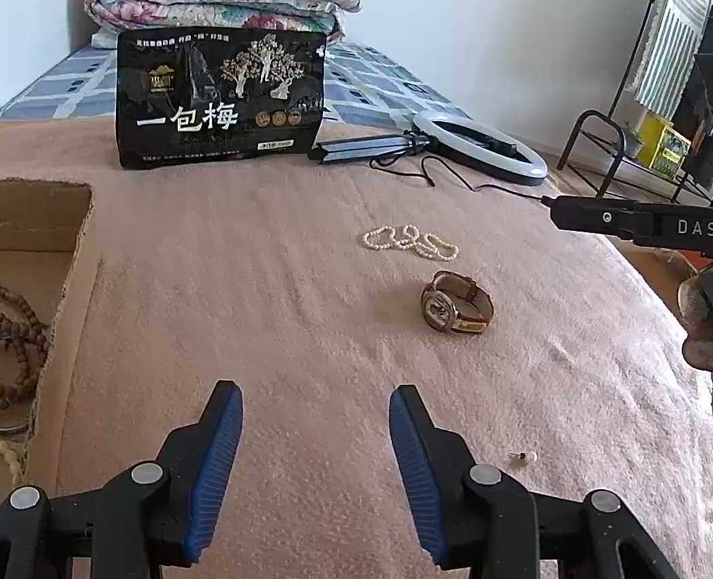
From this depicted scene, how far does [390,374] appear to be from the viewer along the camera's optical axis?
10.75 inches

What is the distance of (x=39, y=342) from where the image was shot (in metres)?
0.201

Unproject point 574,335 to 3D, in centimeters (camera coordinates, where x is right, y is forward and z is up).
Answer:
(20.8, 36.0, -4.3)

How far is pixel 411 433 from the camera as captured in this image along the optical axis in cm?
9.6

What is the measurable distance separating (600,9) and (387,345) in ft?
7.674

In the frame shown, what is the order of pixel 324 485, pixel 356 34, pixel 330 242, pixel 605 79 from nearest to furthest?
1. pixel 324 485
2. pixel 330 242
3. pixel 356 34
4. pixel 605 79

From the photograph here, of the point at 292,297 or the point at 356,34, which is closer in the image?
the point at 292,297

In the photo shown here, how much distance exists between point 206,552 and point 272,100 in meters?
0.432

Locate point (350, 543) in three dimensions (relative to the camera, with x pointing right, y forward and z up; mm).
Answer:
(0, 183, -127)

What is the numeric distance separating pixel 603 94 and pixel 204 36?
7.821 ft

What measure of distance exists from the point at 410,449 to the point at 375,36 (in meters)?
1.750

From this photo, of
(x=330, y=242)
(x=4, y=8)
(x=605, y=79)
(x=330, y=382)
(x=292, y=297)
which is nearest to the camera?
(x=330, y=382)

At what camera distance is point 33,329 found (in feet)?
0.666

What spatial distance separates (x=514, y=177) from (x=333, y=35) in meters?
0.758

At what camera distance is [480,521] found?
69mm

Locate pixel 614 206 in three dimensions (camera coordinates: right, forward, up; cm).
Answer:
(13.1, 18.0, 4.1)

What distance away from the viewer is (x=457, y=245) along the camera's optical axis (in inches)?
16.56

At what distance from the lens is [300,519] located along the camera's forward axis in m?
0.187

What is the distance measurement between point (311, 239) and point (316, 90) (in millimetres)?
211

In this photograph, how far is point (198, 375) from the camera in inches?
9.18

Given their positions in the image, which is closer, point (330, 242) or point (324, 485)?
point (324, 485)

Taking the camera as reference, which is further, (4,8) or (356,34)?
(356,34)

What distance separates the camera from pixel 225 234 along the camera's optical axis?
0.340m
